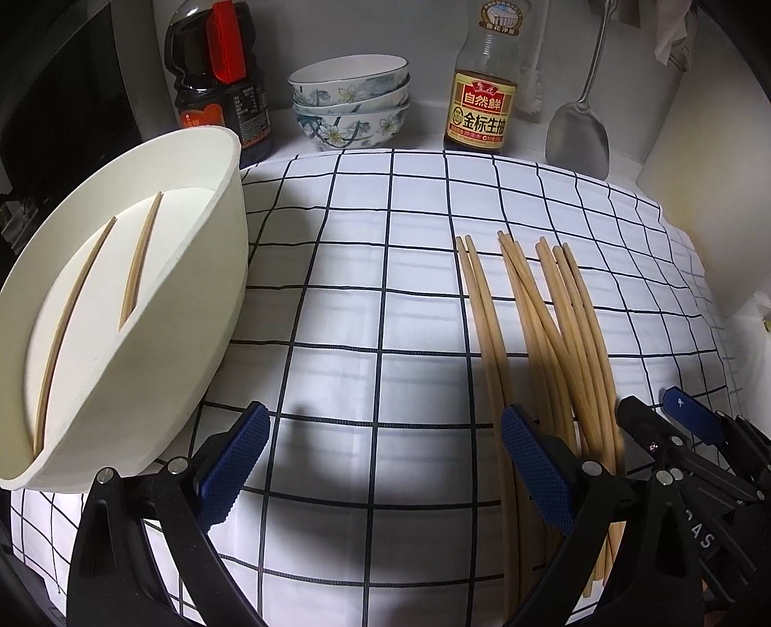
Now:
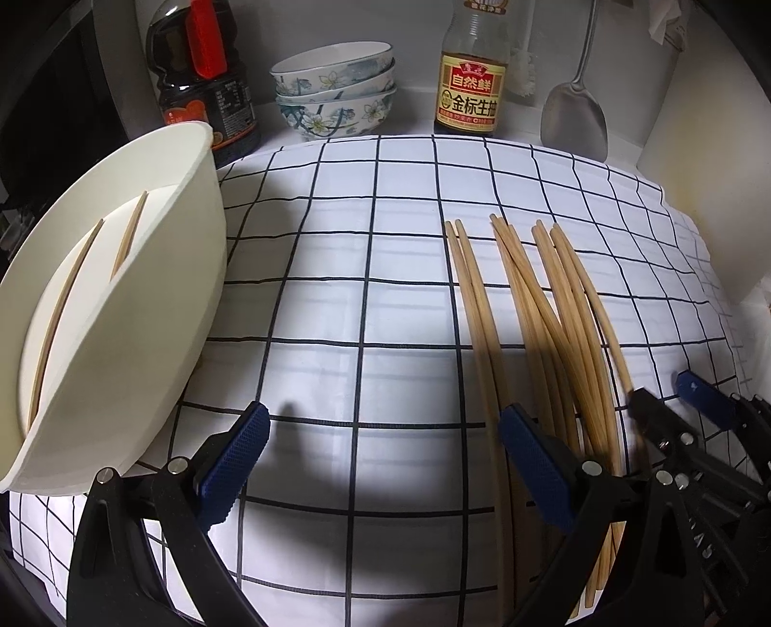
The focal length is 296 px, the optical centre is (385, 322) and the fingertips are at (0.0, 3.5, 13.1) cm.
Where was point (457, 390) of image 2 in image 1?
[467, 393]
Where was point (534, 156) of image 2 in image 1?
[539, 174]
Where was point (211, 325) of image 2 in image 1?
[234, 328]
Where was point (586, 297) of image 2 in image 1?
[584, 311]
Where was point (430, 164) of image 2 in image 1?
[441, 179]
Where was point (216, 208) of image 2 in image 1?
[242, 215]
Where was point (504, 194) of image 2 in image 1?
[511, 211]
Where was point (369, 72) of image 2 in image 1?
[386, 87]
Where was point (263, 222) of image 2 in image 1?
[281, 229]
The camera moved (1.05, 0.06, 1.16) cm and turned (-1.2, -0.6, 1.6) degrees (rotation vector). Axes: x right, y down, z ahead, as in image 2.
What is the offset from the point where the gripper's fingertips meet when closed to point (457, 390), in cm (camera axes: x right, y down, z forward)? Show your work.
In image 1: (467, 393)
Lens distortion: small
Corrected for the turn = (467, 393) rotated by (1.2, 0.6, -1.6) degrees = (472, 384)
Shift in x = 472 − 457 = 15 px
Pixels from centre = 472 − 385 = 87 px
Depth = (focal length × move right − pixels from centre × move ahead) / shift = (296 × 1.05 − 87 × 1.16) / 15 = (310.8 − 100.92) / 15 = 209.88 / 15 = 14.0 cm
Right of the camera = (x − centre x) × depth / focal length = (457 − 385) × 14.0 / 296 = 3.4 cm
Down from the camera = (y − centre y) × depth / focal length = (390 − 322) × 14.0 / 296 = 3.2 cm
Offset = (right, down, depth) − fingertips = (3.4, 3.2, 14.0) − (0.0, 3.5, 13.1) = (3.4, -0.3, 0.9) cm
Between the fingers? maybe
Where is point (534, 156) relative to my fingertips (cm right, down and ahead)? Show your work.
In image 1: (539, 174)
Lens distortion: too large to triangulate
Depth by eye ≈ 21.6 cm
Right of the camera ≈ 13.7 cm
Down from the camera ≈ -15.3 cm
Offset = (right, down, depth) − fingertips = (13.7, -15.3, 21.6) − (0.0, 3.5, 13.1) = (13.7, -18.8, 8.5) cm
Between the fingers? no
